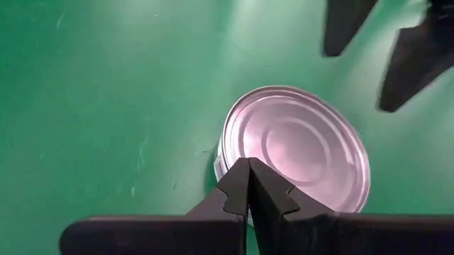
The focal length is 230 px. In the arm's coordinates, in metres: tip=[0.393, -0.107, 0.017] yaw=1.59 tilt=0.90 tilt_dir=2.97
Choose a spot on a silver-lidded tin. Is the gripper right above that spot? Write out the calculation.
Silver-lidded tin: at (286, 129)
Spot straight below the gripper: (235, 186)
Error right in the image ≈ 0.019 m
Error up in the image ≈ 0.023 m
Image right, in the arm's axes = (cos(yaw), sin(yaw)) = (cos(1.59), sin(1.59)) = (-0.019, 1.000)
Image up, in the arm's axes = (-sin(yaw), cos(yaw)) = (-1.000, -0.019)
Move = error right * image right + error up * image up = 0.019 * (-0.019, 1.000) + 0.023 * (-1.000, -0.019) = (-0.023, 0.019) m
Target = tip + move = (0.393, -0.107) + (-0.023, 0.019) = (0.370, -0.088) m
Distance to move = sqrt((-0.023)^2 + 0.019^2) = 0.030 m
Lined up (within 0.02 m)? 0.030 >= 0.02, so no
